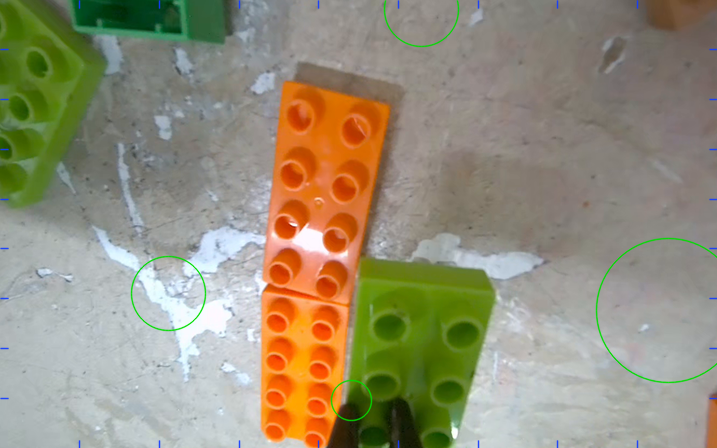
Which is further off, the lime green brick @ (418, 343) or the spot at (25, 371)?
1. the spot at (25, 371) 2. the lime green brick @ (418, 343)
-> 1.
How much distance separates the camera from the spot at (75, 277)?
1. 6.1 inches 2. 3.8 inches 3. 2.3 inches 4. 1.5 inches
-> 1.
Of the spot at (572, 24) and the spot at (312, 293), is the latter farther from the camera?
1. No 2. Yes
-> 2.
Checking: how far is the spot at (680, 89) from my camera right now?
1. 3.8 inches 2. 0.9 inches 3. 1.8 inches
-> 1.
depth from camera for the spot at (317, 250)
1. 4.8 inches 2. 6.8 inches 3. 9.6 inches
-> 1.
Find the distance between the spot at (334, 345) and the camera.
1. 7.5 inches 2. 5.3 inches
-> 2.
